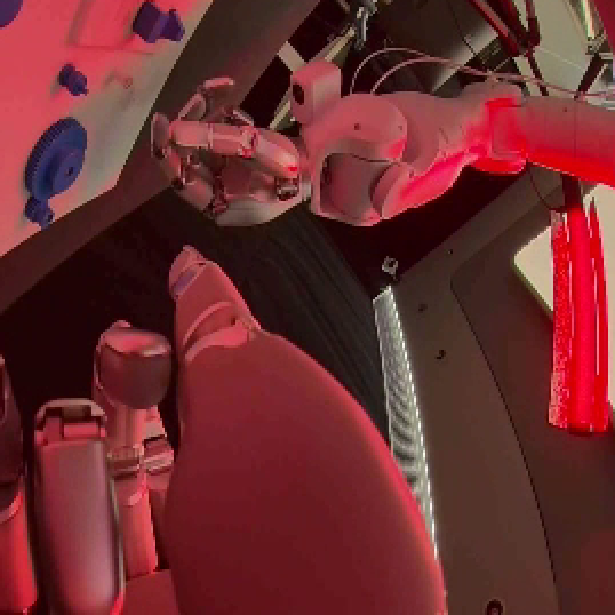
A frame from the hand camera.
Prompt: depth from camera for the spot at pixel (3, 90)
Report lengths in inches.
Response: 4.0

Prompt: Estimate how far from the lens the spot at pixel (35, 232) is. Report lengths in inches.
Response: 8.4

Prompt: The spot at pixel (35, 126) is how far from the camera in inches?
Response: 5.7

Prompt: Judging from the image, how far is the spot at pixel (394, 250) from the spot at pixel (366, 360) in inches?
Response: 53.6

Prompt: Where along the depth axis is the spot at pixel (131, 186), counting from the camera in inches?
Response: 16.5

